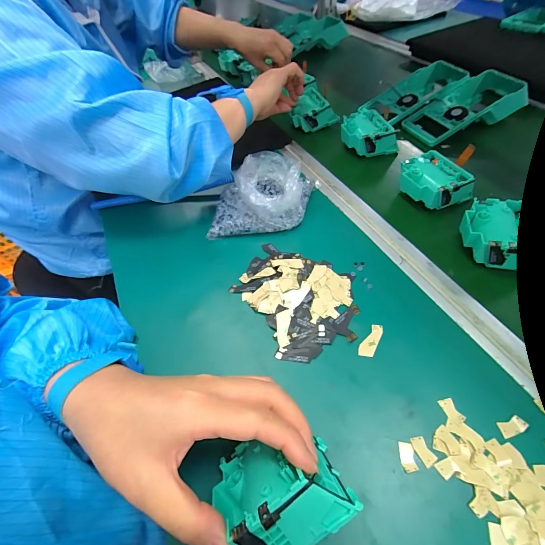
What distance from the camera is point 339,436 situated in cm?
24.8

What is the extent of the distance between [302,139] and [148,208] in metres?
0.310

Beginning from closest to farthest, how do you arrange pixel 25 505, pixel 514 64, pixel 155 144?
1. pixel 25 505
2. pixel 155 144
3. pixel 514 64

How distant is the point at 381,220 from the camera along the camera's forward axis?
39.6 centimetres

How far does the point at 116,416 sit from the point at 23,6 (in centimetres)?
37.8

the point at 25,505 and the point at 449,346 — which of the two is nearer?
the point at 25,505

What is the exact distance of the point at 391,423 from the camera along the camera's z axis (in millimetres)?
250

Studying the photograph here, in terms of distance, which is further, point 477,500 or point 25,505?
point 477,500

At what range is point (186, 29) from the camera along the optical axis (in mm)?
621

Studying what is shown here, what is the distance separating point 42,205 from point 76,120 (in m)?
0.211

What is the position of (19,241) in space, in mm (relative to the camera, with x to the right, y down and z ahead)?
(-415, -50, 498)

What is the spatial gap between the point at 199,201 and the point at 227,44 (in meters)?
0.385

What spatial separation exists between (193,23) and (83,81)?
1.484 feet

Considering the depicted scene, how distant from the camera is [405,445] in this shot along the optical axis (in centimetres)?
24.0

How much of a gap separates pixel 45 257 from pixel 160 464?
50.1 centimetres

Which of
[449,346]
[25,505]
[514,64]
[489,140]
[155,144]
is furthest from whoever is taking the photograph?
[514,64]

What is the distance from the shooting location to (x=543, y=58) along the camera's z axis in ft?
2.080

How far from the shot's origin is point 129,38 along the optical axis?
23.93 inches

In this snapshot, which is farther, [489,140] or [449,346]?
[489,140]

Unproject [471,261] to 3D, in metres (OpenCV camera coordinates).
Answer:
(0.228, -0.013, 0.348)

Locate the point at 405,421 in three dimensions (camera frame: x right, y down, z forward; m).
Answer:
(0.110, 0.122, 0.250)

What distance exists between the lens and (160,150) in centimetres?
32.0

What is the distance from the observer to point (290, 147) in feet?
1.722
